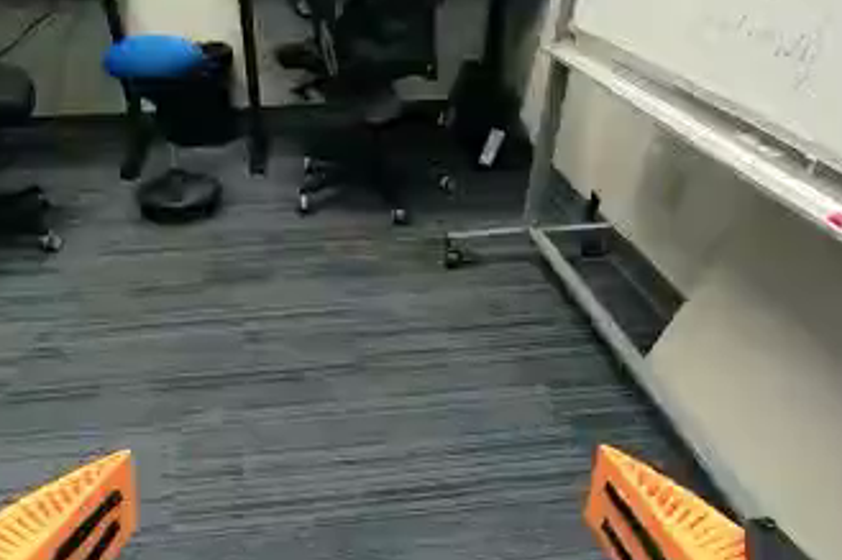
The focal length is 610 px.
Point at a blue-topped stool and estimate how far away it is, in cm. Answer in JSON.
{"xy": [180, 72], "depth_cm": 196.4}
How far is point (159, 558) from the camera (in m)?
1.172
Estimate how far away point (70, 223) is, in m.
2.275
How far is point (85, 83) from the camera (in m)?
2.876
